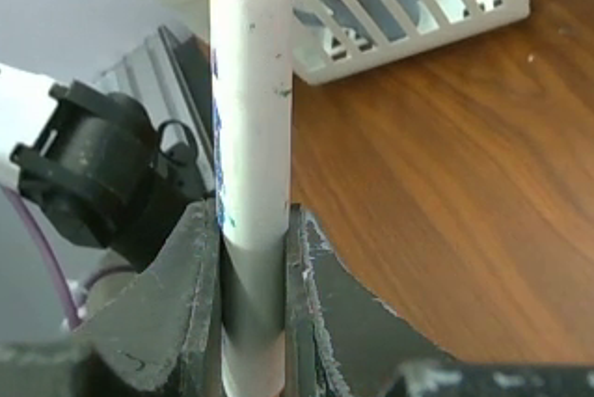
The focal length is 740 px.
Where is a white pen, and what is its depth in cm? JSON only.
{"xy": [252, 105], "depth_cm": 11.0}
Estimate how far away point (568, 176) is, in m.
0.405
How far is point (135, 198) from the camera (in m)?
0.470
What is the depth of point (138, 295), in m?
0.097
